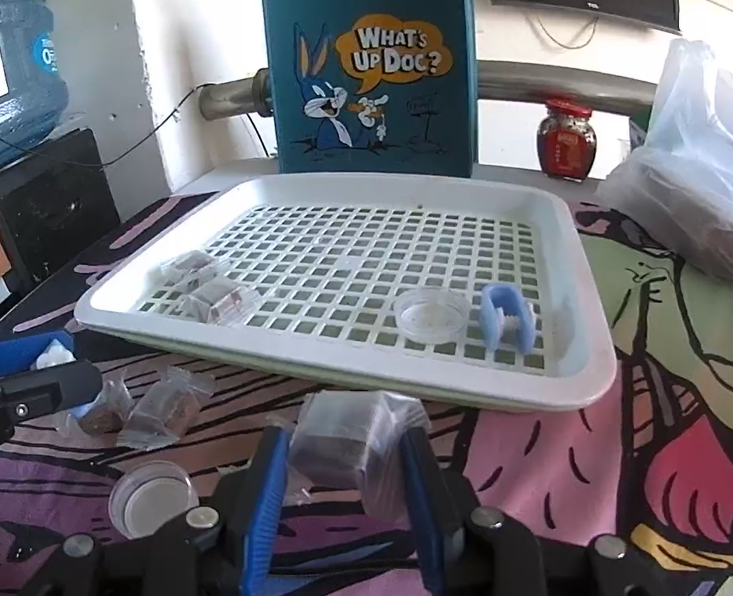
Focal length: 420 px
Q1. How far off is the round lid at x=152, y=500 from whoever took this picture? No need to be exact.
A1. 6 inches.

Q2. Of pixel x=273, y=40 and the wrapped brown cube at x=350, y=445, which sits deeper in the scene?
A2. Pixel x=273, y=40.

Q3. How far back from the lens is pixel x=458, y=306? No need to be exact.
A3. 9 inches.

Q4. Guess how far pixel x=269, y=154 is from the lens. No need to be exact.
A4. 33 inches.

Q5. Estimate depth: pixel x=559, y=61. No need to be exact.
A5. 50 inches.

